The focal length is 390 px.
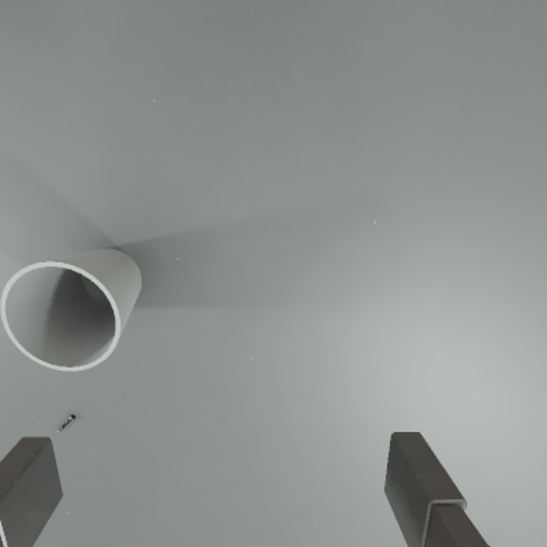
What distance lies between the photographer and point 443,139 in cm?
32.8

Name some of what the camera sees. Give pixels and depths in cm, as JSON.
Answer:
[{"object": "cup", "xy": [70, 307], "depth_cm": 30.9}]

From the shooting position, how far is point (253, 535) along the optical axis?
428mm

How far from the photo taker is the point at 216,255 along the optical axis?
34.1cm

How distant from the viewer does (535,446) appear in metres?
0.414

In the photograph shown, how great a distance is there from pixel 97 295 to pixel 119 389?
10.0cm

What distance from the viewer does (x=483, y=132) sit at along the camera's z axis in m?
0.329

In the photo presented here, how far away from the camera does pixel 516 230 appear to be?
351 millimetres

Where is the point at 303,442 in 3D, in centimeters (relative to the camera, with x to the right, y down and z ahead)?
(3.2, 18.1, 39.7)

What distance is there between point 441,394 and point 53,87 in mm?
437

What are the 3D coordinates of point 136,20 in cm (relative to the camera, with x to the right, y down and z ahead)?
(-9.9, -18.0, 29.4)

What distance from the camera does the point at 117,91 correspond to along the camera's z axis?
0.999 feet

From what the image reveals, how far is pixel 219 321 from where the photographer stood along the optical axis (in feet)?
1.171
